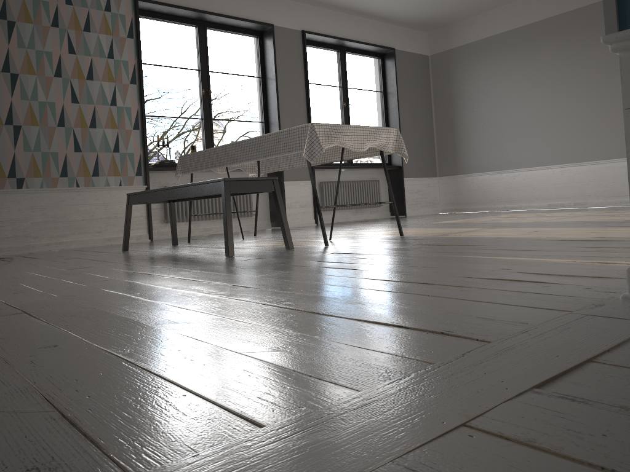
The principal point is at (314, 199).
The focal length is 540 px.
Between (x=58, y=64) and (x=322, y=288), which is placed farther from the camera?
(x=58, y=64)

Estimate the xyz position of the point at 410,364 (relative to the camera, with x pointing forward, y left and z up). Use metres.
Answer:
(0.85, -0.15, -0.26)

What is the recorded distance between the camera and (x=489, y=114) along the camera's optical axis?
8221mm

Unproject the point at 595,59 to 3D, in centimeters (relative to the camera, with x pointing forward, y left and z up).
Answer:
(701, -361, 180)

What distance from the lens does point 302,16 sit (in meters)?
7.34

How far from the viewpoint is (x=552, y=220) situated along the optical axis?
459 cm

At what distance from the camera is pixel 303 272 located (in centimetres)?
215

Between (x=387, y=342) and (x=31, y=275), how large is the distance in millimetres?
2446

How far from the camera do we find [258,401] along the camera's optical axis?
73 centimetres

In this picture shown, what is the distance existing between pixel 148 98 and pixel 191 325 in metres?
39.4

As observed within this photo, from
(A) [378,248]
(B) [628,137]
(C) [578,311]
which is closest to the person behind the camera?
(C) [578,311]

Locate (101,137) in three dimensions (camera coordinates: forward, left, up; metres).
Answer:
(5.56, 2.18, 0.62)

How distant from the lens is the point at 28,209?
5091 millimetres

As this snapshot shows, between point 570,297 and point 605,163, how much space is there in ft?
21.3

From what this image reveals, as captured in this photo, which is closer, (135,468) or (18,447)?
(135,468)

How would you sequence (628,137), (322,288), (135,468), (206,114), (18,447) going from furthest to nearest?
1. (206,114)
2. (322,288)
3. (628,137)
4. (18,447)
5. (135,468)

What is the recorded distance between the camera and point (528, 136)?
7.75 metres

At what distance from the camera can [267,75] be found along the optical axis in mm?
7077

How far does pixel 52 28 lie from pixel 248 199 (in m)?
2.85

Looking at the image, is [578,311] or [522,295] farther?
[522,295]

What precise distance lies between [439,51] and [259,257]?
6915 millimetres

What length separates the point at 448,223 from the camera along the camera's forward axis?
17.5ft

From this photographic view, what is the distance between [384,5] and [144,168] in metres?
4.10
